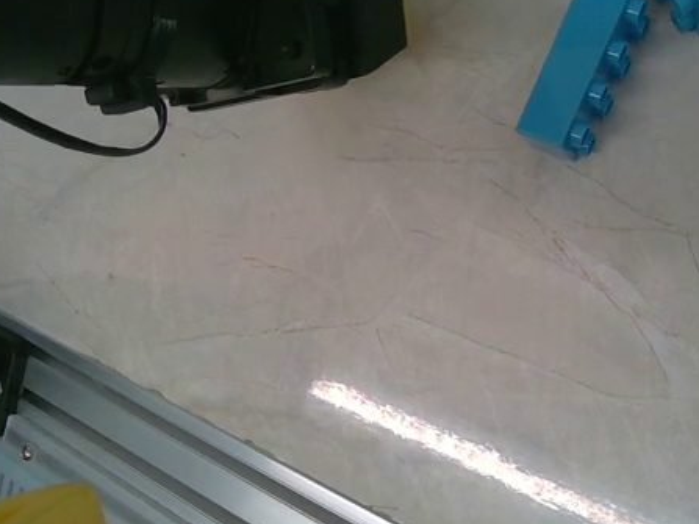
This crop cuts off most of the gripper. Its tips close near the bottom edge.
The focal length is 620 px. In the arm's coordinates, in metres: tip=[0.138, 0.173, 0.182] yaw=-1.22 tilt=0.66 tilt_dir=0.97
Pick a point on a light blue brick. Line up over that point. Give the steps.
Light blue brick: at (604, 21)
Spot straight below the gripper: (579, 389)
Offset right in the picture ≈ 0.018 m
Offset up in the picture ≈ 0.135 m
Picture right, in the arm's axes = (cos(yaw), sin(yaw)) = (cos(-1.22), sin(-1.22)) = (0.344, -0.939)
Picture up, in the arm's axes = (-sin(yaw), cos(yaw)) = (0.939, 0.344)
Move = offset right * picture right + offset up * picture up = 0.018 * (0.344, -0.939) + 0.135 * (0.939, 0.344) = (0.133, 0.030) m
Target = tip + move = (0.138, 0.173) + (0.133, 0.030) = (0.271, 0.203) m
Distance to move = sqrt(0.133^2 + 0.030^2) = 0.136 m
Lined up to begin with (within 0.02 m)? 0.136 >= 0.02, so no
